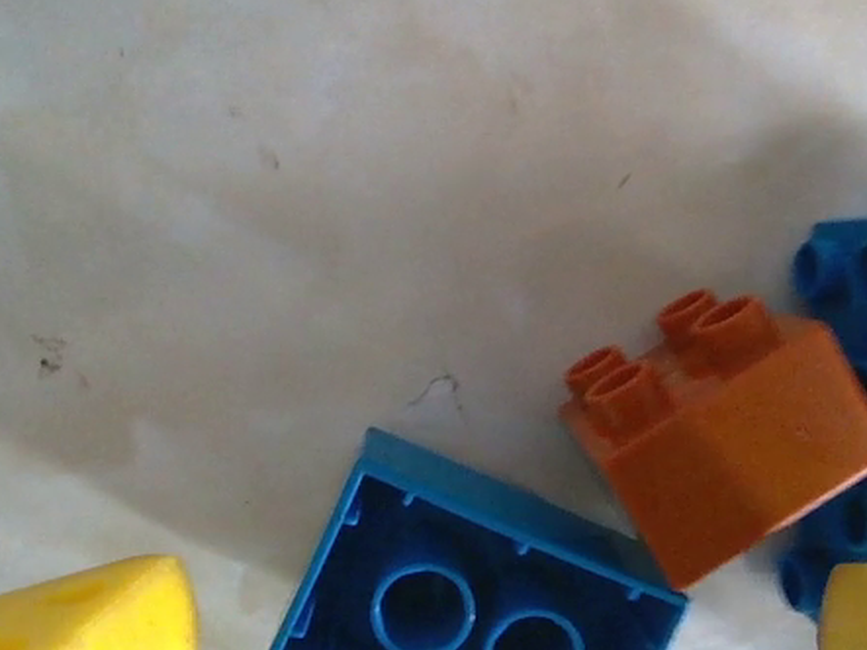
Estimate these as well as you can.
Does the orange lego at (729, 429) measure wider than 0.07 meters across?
nope
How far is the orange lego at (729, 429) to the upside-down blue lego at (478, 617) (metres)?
0.044
